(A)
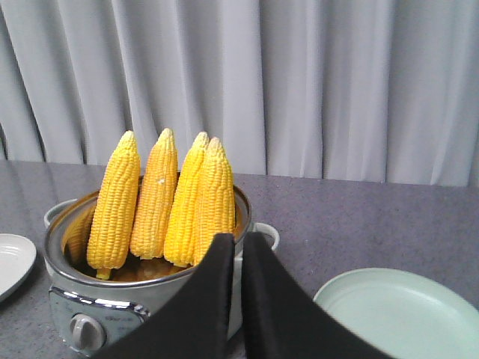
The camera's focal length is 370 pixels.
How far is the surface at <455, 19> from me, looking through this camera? It's 63.1 centimetres away.
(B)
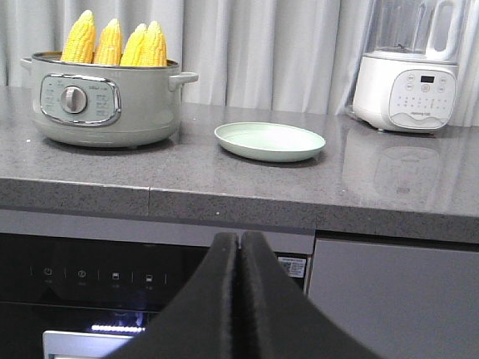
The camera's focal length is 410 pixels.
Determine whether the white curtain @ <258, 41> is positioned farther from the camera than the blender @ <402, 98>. yes
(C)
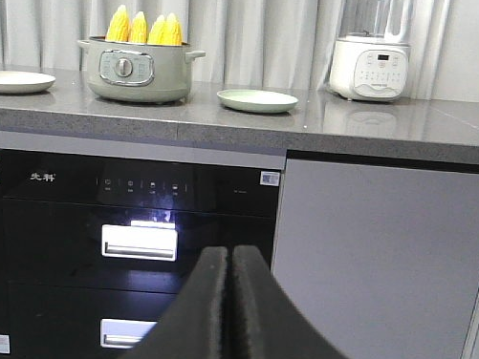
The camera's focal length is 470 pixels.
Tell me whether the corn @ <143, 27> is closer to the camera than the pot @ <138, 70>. no
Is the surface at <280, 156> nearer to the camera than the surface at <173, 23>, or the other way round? I'd say the surface at <280, 156>.
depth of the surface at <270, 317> Approximately 8.4 centimetres.
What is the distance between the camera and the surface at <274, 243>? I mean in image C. About 104.9 centimetres from the camera.
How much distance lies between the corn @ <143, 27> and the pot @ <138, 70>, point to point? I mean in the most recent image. Around 22.9 centimetres.
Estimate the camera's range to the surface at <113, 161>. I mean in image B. Maybe 61.8 centimetres.
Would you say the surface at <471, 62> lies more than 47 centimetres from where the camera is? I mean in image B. yes
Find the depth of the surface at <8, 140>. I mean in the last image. It's 96.6 centimetres away.
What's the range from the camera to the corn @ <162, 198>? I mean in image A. The depth is 49.0 centimetres.
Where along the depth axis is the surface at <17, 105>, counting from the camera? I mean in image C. Close to 96.4 centimetres.
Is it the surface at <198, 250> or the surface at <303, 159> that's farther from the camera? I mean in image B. The surface at <303, 159>.
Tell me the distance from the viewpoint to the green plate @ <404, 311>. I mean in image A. Looks like 45.3 centimetres.
